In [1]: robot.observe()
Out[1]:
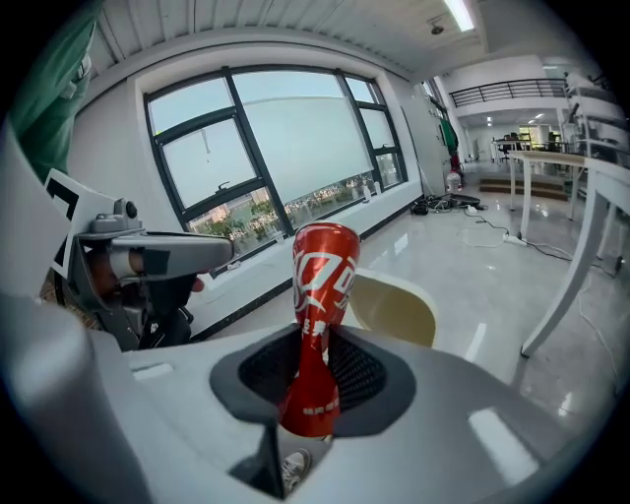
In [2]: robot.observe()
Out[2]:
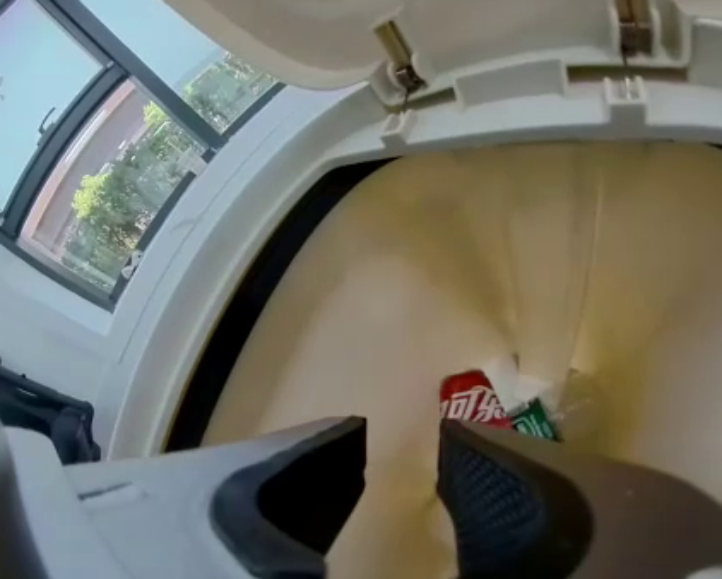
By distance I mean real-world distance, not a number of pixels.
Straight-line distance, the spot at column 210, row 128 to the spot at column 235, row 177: thirty-seven centimetres.
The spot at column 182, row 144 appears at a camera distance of one hundred six centimetres.
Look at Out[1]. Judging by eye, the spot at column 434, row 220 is one hundred fifty-eight centimetres from the camera.
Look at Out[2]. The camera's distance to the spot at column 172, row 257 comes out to ninety-three centimetres.
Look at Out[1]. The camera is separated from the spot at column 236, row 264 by one hundred thirty-four centimetres.
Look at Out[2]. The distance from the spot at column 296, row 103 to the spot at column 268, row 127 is nineteen centimetres.
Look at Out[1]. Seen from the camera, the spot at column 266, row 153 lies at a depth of one hundred thirty-six centimetres.
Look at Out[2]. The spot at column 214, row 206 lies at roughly ninety-nine centimetres from the camera.
